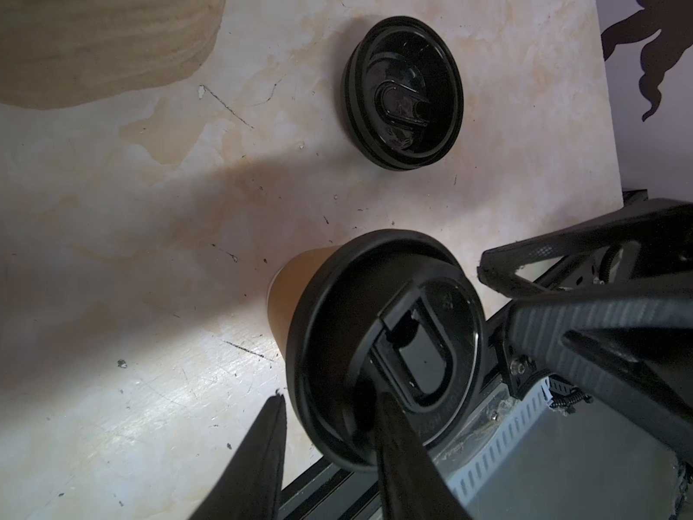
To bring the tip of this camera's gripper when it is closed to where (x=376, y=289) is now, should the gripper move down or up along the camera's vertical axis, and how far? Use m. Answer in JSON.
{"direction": "up", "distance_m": 0.038}

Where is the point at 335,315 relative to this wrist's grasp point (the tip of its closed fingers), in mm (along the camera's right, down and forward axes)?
(3, -29, 3)

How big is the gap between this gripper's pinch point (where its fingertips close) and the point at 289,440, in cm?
12.5

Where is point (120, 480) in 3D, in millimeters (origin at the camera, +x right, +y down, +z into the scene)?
(-119, 108, 148)

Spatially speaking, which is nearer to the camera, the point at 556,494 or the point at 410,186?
the point at 410,186

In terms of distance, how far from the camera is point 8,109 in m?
0.117

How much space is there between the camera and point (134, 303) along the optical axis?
0.146 meters

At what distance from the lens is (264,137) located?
0.179 metres

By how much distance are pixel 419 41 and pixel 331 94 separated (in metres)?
0.067

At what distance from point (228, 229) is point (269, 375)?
0.091m

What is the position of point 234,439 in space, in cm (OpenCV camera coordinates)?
(-7.0, 10.3, 17.8)

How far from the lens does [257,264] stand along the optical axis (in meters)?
0.180

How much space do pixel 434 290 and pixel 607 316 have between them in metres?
0.050

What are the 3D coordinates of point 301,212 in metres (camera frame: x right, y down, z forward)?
(-0.031, -0.030, 0.194)

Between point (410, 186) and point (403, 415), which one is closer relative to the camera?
point (403, 415)

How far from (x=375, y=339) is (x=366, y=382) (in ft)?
0.046

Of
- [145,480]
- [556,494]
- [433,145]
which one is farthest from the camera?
[556,494]

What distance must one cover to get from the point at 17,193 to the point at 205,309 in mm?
97

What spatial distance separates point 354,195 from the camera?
0.707 ft

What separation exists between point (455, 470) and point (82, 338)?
303 mm

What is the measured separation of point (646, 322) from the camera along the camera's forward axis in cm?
9.3

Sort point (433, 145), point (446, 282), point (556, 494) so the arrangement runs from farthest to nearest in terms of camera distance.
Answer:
1. point (556, 494)
2. point (433, 145)
3. point (446, 282)

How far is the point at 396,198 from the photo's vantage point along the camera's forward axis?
23.7 centimetres

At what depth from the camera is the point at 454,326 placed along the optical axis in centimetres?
11.7

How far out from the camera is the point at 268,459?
7.2cm

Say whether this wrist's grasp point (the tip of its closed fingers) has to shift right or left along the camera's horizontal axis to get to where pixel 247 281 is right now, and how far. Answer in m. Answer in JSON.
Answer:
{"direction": "left", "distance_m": 0.055}

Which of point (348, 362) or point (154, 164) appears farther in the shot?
point (154, 164)
